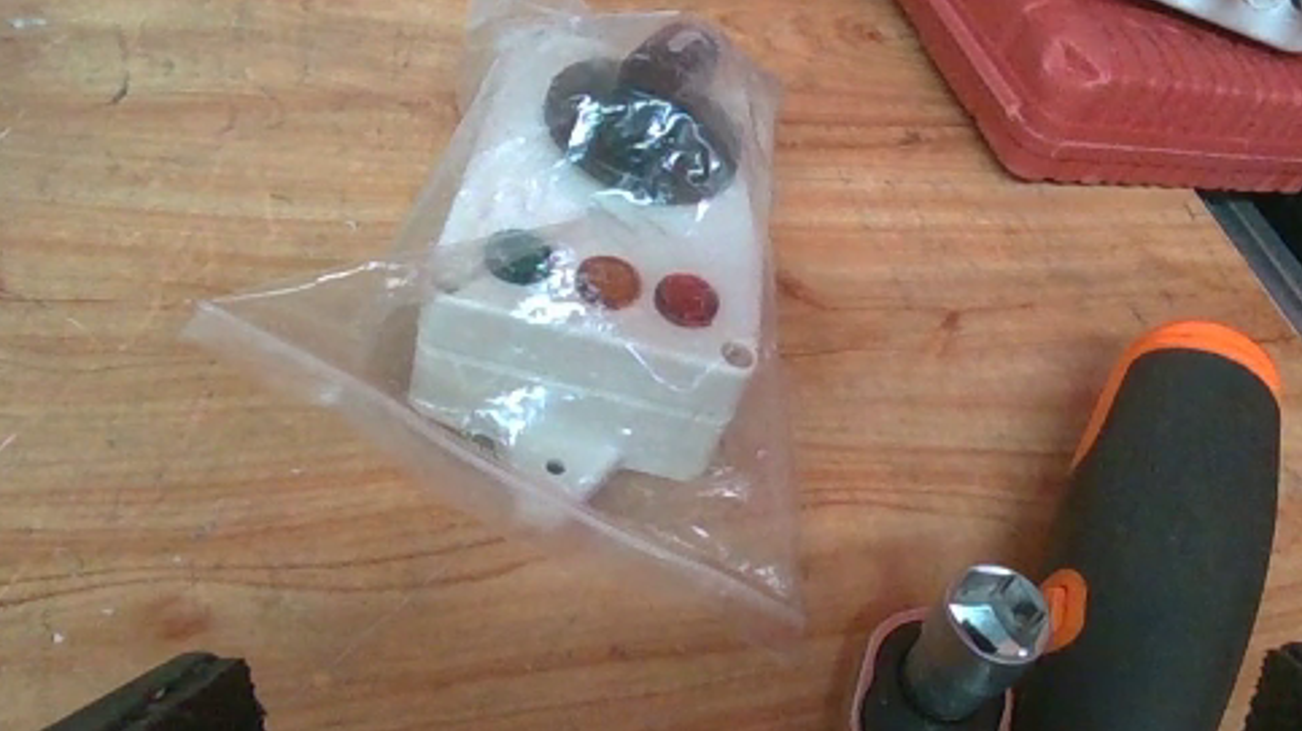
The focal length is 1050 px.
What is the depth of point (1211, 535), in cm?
17.6
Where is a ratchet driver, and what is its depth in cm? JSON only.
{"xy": [1031, 726], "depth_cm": 16.3}
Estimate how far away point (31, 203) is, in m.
0.212
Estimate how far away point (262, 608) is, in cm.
16.8
